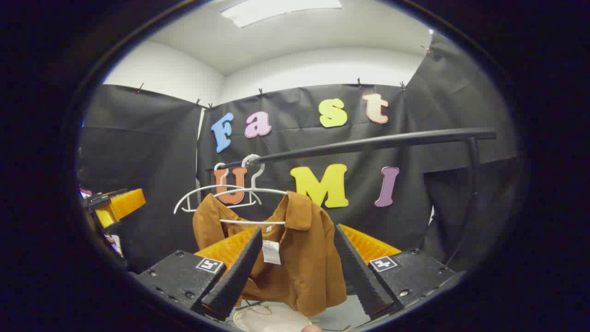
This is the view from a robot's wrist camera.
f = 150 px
[request] What's the z-distance of point (199, 144) from the camera in metres?
[reply] Close to 0.986 metres.
[request] Which one is less deep in the scene, point (266, 248) or point (272, 204)?
[reply] Pretty sure it's point (266, 248).
[request] At which pixel can you see the rail, and how far away, in metres?
[reply] (368, 143), 0.185 metres
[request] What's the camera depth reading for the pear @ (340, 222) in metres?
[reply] The camera can't see the pear from here.
